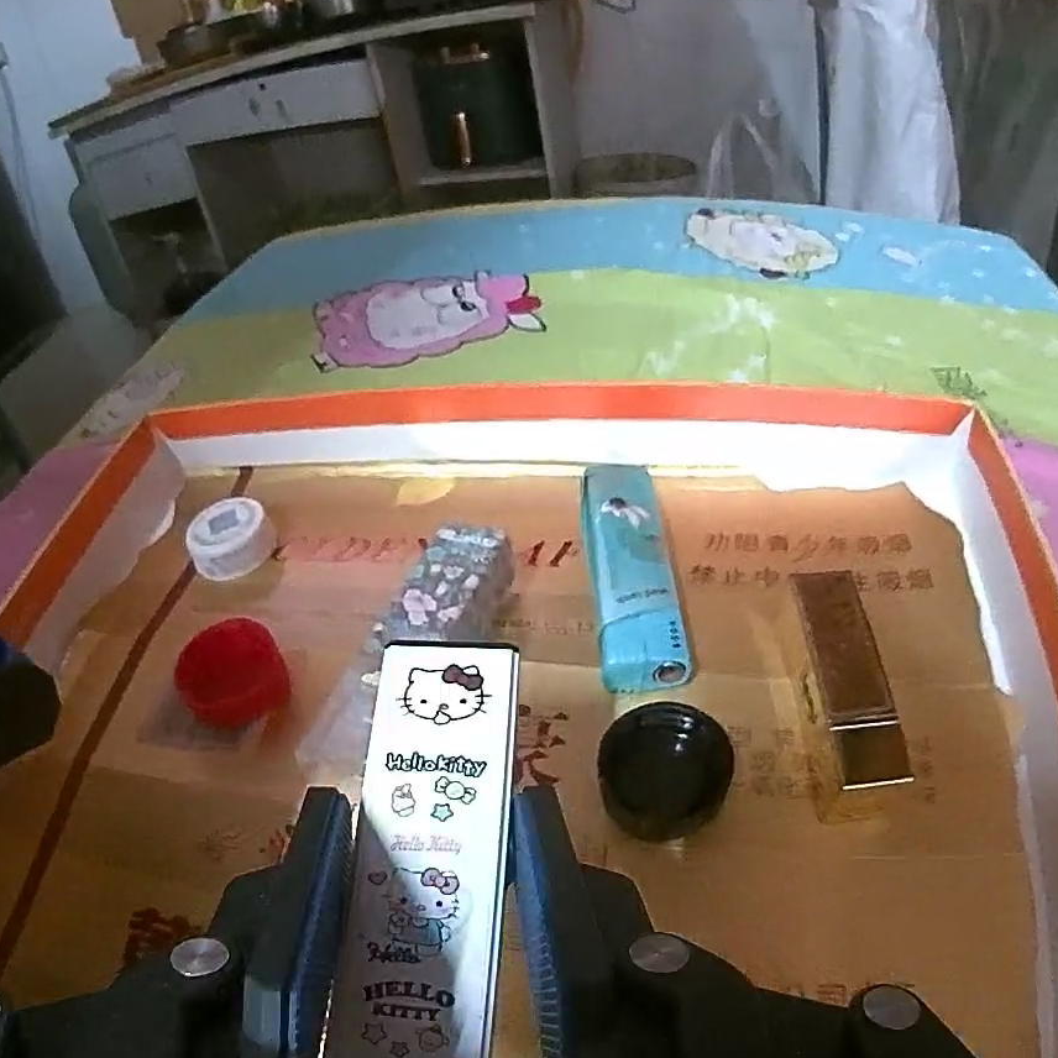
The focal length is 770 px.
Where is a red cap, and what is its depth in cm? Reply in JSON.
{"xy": [231, 675], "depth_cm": 20.1}
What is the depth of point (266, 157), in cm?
164.9
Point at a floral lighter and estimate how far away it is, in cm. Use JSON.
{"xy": [445, 582], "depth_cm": 19.3}
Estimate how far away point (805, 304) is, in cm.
30.8
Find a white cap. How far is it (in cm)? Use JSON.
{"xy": [229, 535], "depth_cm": 24.3}
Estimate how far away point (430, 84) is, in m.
1.319
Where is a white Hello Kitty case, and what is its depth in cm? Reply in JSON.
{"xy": [433, 854], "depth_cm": 11.5}
